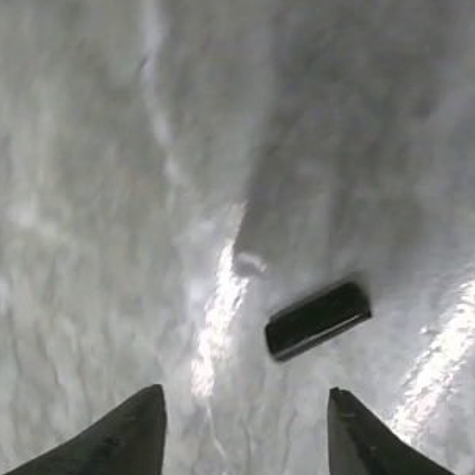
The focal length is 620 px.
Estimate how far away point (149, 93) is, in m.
0.159
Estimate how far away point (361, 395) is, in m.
0.191
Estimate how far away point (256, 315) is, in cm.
18.5
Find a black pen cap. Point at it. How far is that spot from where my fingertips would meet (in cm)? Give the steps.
Where the fingertips would meet: pixel (243, 407), depth ≈ 14.9 cm
Black pen cap: pixel (317, 319), depth ≈ 17.7 cm
Ahead = object depth − fingertip depth = 17.7 − 14.9 = 2.8 cm
Right of the fingertips ≈ 2.0 cm
Down from the fingertips ≈ -2.2 cm
Straight-line distance = √(ahead² + right² + down²) = √(2.8² + 2.0² + (-2.2)²) = 4.1 cm
